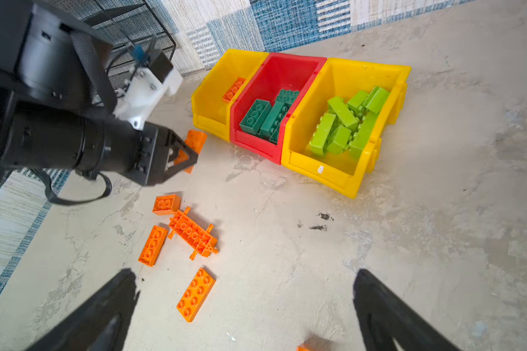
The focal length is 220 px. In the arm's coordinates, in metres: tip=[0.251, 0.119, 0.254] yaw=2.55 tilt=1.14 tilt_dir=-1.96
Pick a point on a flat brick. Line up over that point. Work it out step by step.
Flat brick: pixel (153, 245)
Where the gripper would land: (320, 316)
Offset right in the image ≈ -0.277 m
Offset up in the image ≈ 0.111 m
Image right, in the arm's axes = (cos(yaw), sin(yaw)) = (cos(2.55), sin(2.55)) = (-0.830, 0.558)
Image up, in the arm's axes = (-sin(yaw), cos(yaw)) = (-0.558, -0.830)
Move = offset right × image right + offset up × image up = -0.277 × (-0.830, 0.558) + 0.111 × (-0.558, -0.830) = (0.168, -0.247) m
Target = tip + move = (0.251, 0.119) + (0.168, -0.247) = (0.419, -0.128) m
Length of the move = √(0.168² + (-0.247)²) = 0.299 m
Already lined up (within 0.02 m)? 0.299 ≥ 0.02, so no
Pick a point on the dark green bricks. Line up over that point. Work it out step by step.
Dark green bricks: pixel (260, 119)
Where the gripper would land: (320, 316)
Offset right in the image ≈ -0.041 m
Offset up in the image ≈ 0.283 m
Image right, in the arm's axes = (cos(yaw), sin(yaw)) = (cos(2.55), sin(2.55)) = (-0.830, 0.558)
Image up, in the arm's axes = (-sin(yaw), cos(yaw)) = (-0.558, -0.830)
Move = offset right × image right + offset up × image up = -0.041 × (-0.830, 0.558) + 0.283 × (-0.558, -0.830) = (-0.124, -0.258) m
Target = tip + move = (0.251, 0.119) + (-0.124, -0.258) = (0.127, -0.139) m
Length of the move = √((-0.124)² + (-0.258)²) = 0.286 m
Already lined up (within 0.02 m)? 0.286 ≥ 0.02, so no
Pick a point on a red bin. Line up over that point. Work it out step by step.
Red bin: pixel (274, 67)
Where the gripper would land: (320, 316)
Offset right in the image ≈ -0.001 m
Offset up in the image ≈ 0.389 m
Image right, in the arm's axes = (cos(yaw), sin(yaw)) = (cos(2.55), sin(2.55)) = (-0.830, 0.558)
Image up, in the arm's axes = (-sin(yaw), cos(yaw)) = (-0.558, -0.830)
Move = offset right × image right + offset up × image up = -0.001 × (-0.830, 0.558) + 0.389 × (-0.558, -0.830) = (-0.216, -0.323) m
Target = tip + move = (0.251, 0.119) + (-0.216, -0.323) = (0.035, -0.204) m
Length of the move = √((-0.216)² + (-0.323)²) = 0.389 m
Already lined up (within 0.02 m)? 0.389 ≥ 0.02, so no
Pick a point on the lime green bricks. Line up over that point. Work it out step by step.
Lime green bricks: pixel (345, 120)
Where the gripper would land: (320, 316)
Offset right in the image ≈ 0.094 m
Offset up in the image ≈ 0.237 m
Image right, in the arm's axes = (cos(yaw), sin(yaw)) = (cos(2.55), sin(2.55)) = (-0.830, 0.558)
Image up, in the arm's axes = (-sin(yaw), cos(yaw)) = (-0.558, -0.830)
Move = offset right × image right + offset up × image up = 0.094 × (-0.830, 0.558) + 0.237 × (-0.558, -0.830) = (-0.210, -0.144) m
Target = tip + move = (0.251, 0.119) + (-0.210, -0.144) = (0.041, -0.025) m
Length of the move = √((-0.210)² + (-0.144)²) = 0.255 m
Already lined up (within 0.02 m)? 0.255 ≥ 0.02, so no
